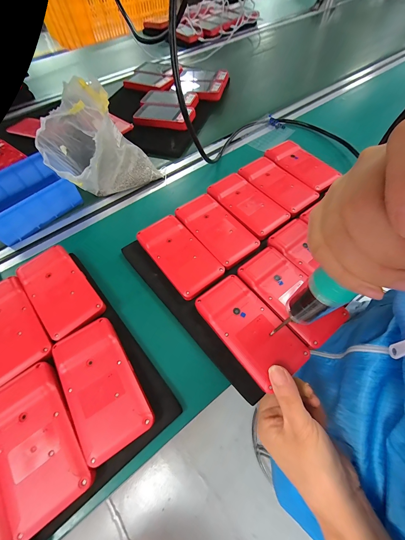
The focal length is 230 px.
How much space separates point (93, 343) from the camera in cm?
24.3

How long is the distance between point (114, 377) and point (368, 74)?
905 mm

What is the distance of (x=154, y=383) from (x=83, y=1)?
2.067 metres

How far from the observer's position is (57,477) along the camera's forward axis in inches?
7.54

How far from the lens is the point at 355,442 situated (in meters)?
0.231

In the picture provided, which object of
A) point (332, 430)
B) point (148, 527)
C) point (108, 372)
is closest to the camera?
point (108, 372)

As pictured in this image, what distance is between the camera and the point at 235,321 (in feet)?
0.825

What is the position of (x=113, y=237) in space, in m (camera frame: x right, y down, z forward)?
(-0.132, -0.048, 0.350)

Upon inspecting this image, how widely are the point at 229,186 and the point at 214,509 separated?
3.086ft

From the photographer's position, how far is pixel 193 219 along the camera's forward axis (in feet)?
1.078

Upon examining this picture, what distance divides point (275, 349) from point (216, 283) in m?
0.097

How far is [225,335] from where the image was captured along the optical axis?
0.246 meters

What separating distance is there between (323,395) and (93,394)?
27.0 cm

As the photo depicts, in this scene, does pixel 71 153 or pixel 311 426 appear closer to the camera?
pixel 311 426

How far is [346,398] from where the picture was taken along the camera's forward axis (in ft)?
0.818

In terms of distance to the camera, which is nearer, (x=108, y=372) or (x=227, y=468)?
(x=108, y=372)

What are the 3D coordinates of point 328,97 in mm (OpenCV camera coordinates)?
(298, -406, 553)

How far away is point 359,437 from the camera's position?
0.230 metres

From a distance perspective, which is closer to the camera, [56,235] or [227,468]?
[56,235]

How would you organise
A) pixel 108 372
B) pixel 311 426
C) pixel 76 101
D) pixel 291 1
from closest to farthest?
pixel 311 426, pixel 108 372, pixel 76 101, pixel 291 1

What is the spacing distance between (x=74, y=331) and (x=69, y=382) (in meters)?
0.050

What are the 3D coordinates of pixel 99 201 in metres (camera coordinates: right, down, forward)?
(-0.171, -0.114, 0.391)

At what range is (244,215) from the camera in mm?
328
